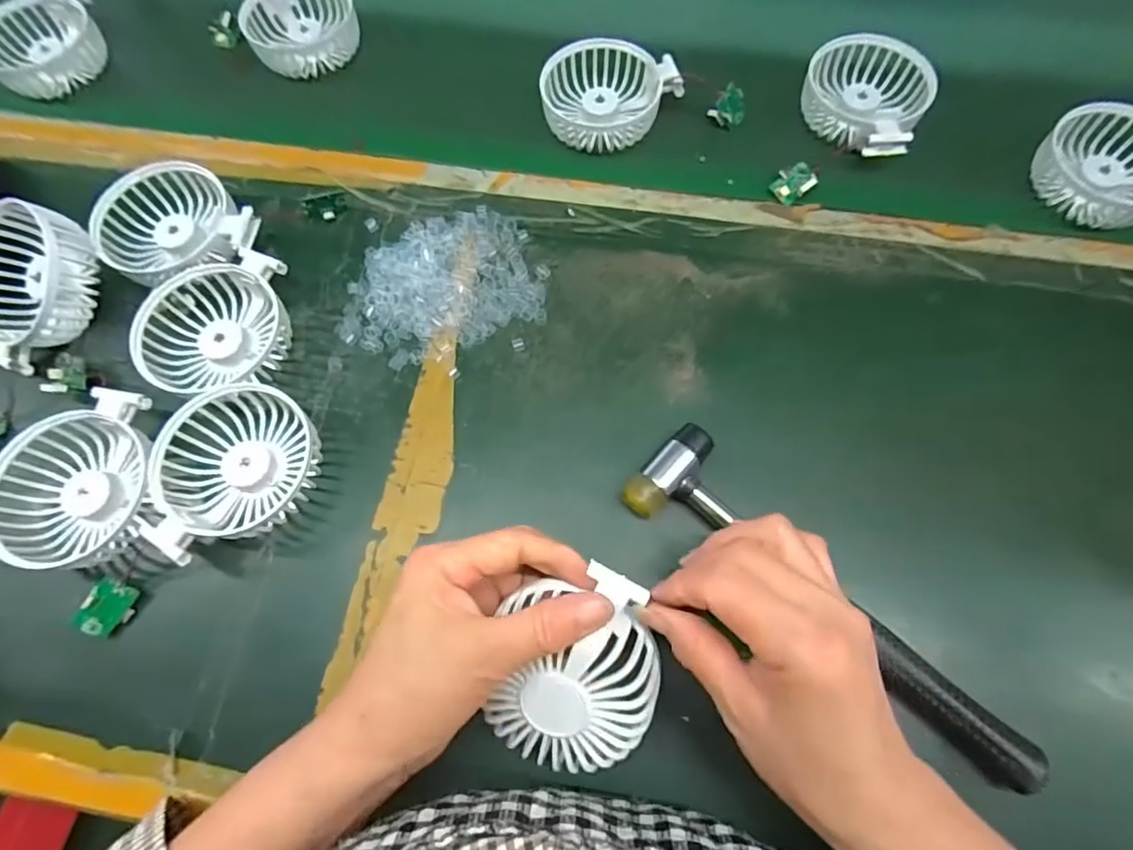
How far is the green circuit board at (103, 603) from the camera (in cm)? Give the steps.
Edges: (122, 580), (94, 636)
True size ≈ 3.6 cm
Size in pixels = √((122 − 94)² + (636 − 580)²) = 63 px
Focal length ≈ 570 px
Distance from the camera = focal length × true size ÷ size in pixels = 570 × 3.6 ÷ 63 = 32.6 cm
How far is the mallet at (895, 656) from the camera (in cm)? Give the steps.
Edges: (660, 448), (1028, 795)
True size ≈ 27.6 cm
Size in pixels = √((1028 − 660)² + (795 − 448)²) = 506 px
Distance from the camera = focal length × true size ÷ size in pixels = 570 × 27.6 ÷ 506 = 31.1 cm
